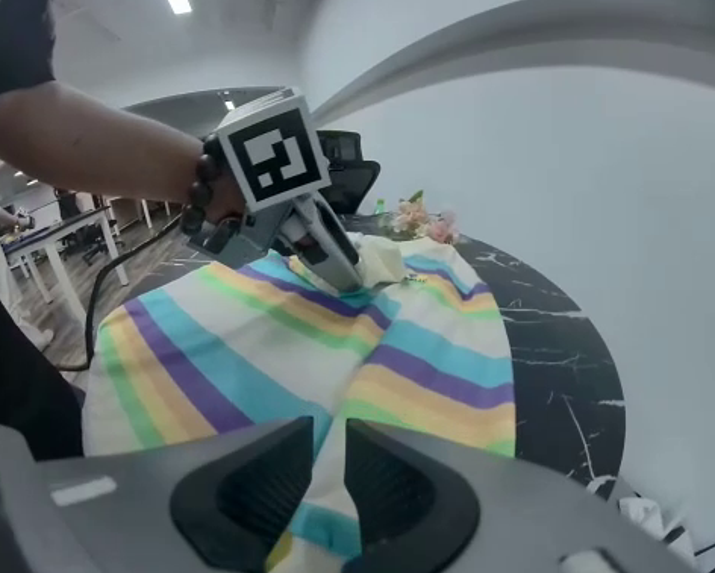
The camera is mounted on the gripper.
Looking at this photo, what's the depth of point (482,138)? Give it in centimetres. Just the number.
79.5
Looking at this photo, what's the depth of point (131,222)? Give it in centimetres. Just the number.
313.6
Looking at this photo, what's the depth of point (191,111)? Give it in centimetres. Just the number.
303.2
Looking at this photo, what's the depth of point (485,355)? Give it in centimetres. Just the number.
19.6
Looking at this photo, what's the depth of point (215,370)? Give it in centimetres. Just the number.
17.2
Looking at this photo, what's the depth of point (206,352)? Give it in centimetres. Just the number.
18.9
